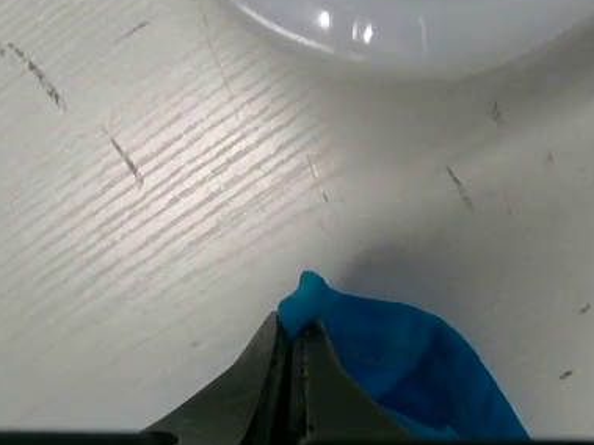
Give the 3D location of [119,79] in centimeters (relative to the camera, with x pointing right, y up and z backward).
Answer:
(-5.4, 4.3, -19.2)

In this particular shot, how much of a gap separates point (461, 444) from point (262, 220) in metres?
0.16

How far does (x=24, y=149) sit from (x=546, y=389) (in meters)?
0.18

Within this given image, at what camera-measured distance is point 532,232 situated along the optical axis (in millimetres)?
188

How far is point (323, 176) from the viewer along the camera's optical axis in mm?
190

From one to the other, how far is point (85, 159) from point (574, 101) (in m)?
0.15

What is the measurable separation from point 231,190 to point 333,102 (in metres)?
0.04

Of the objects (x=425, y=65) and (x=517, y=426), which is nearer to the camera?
(x=425, y=65)

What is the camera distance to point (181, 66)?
7.51 inches

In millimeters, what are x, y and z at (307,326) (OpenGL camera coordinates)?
(2, -23, -132)

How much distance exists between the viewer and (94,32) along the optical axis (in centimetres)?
19.2

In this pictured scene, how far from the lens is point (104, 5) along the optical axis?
19.1 centimetres

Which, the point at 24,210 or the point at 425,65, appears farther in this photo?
the point at 24,210

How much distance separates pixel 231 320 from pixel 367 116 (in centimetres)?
7.6

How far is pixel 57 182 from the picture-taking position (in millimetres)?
195

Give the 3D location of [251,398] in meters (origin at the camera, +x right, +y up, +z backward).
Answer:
(-0.007, -0.026, -0.091)

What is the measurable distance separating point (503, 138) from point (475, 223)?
0.089 feet

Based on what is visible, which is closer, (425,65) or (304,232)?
(425,65)

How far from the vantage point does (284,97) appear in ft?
0.62

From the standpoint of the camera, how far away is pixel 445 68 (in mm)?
87

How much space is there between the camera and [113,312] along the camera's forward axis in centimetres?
19.6
